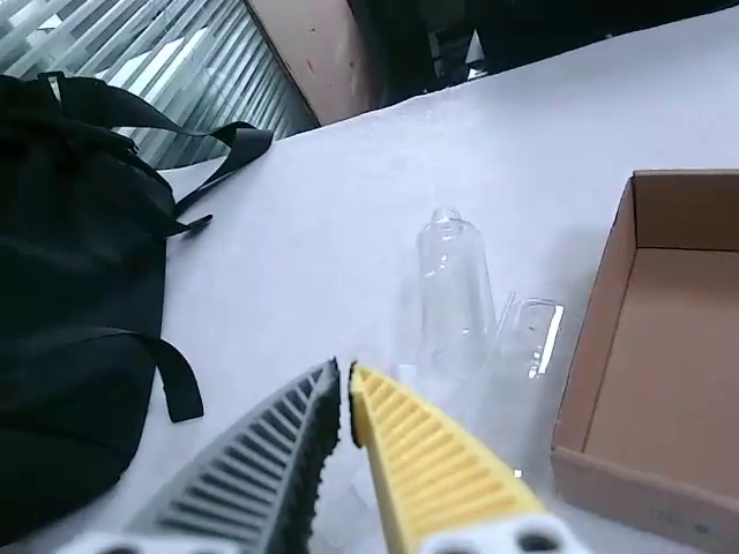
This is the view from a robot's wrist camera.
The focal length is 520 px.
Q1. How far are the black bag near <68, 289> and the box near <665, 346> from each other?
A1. 39.3 centimeters

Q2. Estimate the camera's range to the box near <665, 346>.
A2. 25.5 centimeters

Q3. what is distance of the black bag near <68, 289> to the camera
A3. 39.0 centimeters

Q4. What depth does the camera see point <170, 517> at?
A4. 8.3 centimeters

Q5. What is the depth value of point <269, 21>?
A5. 95.9 centimeters

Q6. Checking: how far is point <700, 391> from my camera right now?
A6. 23.5 centimeters

